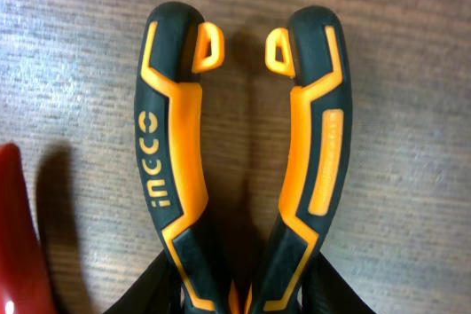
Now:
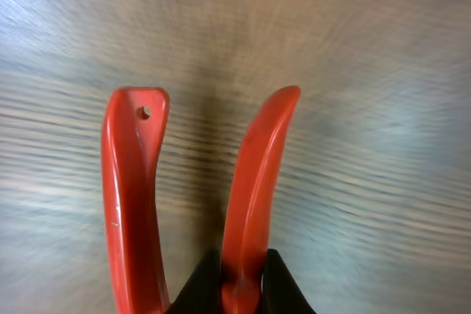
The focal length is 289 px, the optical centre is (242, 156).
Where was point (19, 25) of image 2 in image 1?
out of view
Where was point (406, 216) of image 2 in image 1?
out of view
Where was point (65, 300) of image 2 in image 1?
out of view
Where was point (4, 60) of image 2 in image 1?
out of view
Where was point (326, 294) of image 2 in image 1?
out of view
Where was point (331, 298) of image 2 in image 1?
out of view
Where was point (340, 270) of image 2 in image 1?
out of view
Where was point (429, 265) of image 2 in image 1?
out of view
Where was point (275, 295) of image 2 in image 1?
on the gripper
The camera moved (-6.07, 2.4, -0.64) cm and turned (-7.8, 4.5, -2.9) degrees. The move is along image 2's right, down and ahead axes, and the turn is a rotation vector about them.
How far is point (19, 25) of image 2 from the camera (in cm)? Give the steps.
Same point in image 1: out of view, so can't triangulate
Depth ≈ 9.2 cm
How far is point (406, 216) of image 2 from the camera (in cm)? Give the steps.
Same point in image 1: out of view, so can't triangulate
Depth ≈ 12.0 cm
